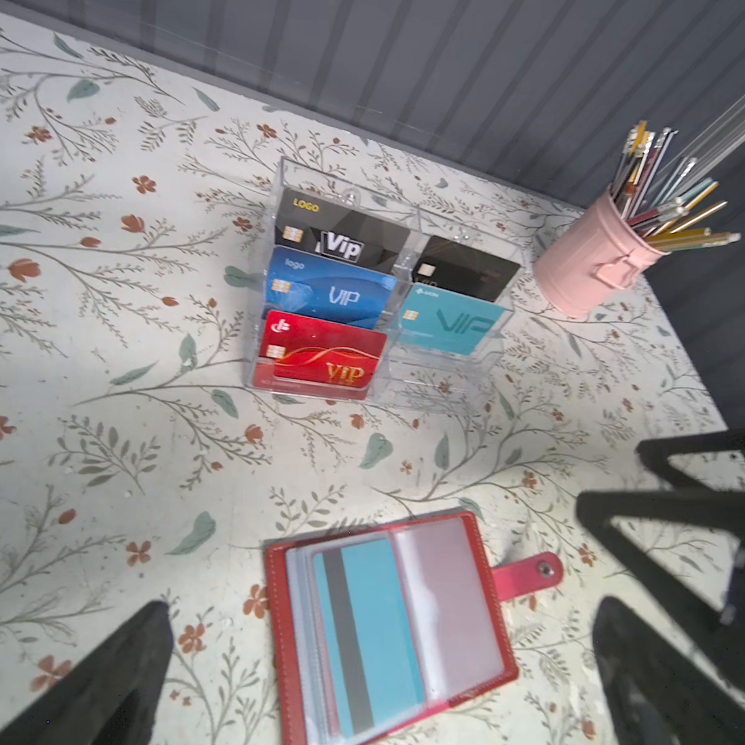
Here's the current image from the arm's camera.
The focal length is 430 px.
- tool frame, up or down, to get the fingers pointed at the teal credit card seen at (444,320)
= down
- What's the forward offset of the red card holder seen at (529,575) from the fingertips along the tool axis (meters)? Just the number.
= 0.154
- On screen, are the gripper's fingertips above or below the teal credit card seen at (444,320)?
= Below
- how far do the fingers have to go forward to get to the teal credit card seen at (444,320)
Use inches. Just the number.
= 10.1
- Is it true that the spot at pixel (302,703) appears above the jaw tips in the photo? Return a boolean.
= False
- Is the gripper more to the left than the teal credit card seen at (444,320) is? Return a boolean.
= True
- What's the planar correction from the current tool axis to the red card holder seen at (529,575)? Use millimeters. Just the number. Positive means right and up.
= 111, -169
